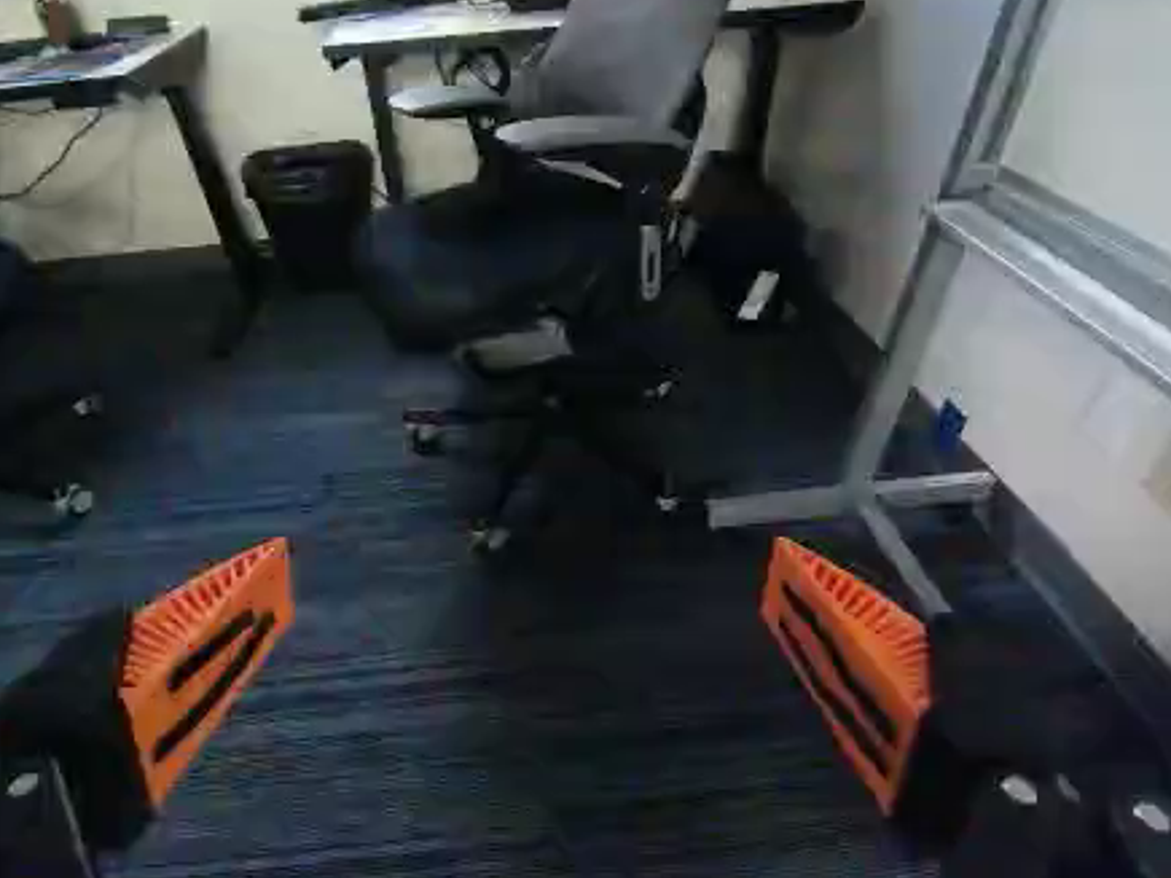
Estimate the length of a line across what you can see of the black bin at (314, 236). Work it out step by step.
True size ≈ 43.8 cm
Endpoints: (306, 146), (319, 291)
Size in the image = √((319 - 306)² + (291 - 146)²) = 146 px
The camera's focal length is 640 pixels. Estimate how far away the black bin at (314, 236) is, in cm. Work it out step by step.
Depth = focal length × true size / size in the image = 640 × 43.8 / 146 = 192.0 cm
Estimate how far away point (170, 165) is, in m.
2.05
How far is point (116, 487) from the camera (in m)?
1.45
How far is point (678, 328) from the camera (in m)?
1.81
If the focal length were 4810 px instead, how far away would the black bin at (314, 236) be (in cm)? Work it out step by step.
Depth = focal length × true size / size in the image = 4810 × 43.8 / 146 = 1443.0 cm
